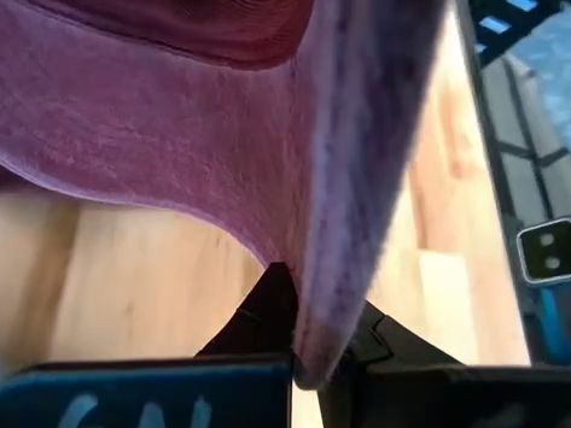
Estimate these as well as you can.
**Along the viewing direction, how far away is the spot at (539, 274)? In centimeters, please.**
30.6 centimeters

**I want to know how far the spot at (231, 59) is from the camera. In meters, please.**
0.128 meters

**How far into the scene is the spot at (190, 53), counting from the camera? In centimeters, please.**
13.1 centimeters

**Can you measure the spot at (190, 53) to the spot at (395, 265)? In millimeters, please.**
218 millimeters

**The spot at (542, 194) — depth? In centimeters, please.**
187.1 centimeters

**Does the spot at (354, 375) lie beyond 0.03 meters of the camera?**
yes

